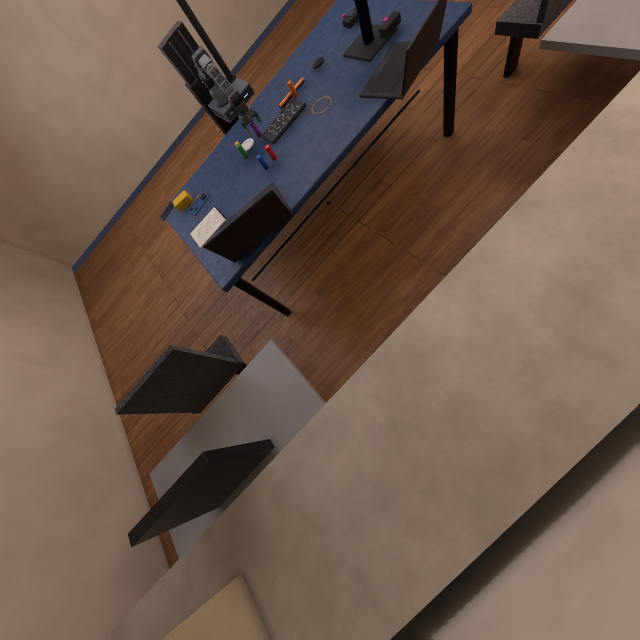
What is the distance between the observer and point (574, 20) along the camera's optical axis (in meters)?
1.316

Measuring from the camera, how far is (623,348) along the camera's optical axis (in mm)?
788

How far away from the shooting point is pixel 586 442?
2.503 feet

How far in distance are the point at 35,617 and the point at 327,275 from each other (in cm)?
266.7

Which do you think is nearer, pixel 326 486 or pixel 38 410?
pixel 326 486

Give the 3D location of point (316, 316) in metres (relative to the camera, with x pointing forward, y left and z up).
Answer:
(2.146, 0.028, 0.028)

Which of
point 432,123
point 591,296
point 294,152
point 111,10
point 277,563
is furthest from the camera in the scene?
point 111,10

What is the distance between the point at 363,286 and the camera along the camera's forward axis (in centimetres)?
205.3

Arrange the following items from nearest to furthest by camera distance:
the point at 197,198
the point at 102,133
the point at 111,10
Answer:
1. the point at 197,198
2. the point at 111,10
3. the point at 102,133

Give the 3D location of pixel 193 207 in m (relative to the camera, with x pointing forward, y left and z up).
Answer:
(1.931, 0.922, 0.820)

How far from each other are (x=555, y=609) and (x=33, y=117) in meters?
5.432

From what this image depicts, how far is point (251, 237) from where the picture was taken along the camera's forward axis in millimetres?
1469

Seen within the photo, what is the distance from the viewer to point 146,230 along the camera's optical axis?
359.7 centimetres

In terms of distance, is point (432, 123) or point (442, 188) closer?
point (442, 188)

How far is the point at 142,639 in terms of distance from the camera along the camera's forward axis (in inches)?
44.63

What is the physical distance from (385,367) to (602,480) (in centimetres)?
67.2

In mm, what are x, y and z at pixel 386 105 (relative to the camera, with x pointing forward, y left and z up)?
(1497, -376, 1212)

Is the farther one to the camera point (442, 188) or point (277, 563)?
point (442, 188)

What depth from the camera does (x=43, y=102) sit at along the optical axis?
304.2 centimetres

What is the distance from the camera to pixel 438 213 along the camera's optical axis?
1.976 metres

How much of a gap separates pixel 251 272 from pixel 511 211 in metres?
2.097

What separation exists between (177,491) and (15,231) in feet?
15.627

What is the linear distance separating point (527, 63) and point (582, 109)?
2.087 feet
